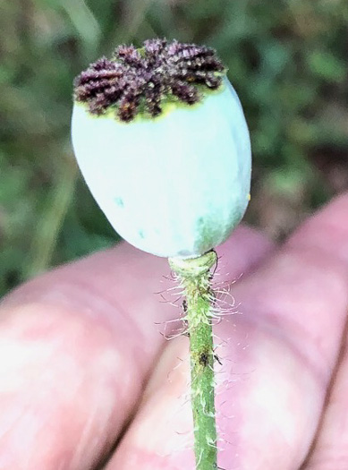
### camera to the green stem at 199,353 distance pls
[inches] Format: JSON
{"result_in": 3.2}

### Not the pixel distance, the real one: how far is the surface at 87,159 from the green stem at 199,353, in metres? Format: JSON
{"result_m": 0.018}

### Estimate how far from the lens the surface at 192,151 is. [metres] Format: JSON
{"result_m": 0.071}

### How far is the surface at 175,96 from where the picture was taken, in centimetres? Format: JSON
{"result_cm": 7.0}

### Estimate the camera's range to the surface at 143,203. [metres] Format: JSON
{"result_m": 0.073}

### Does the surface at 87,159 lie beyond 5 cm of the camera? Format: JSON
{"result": true}

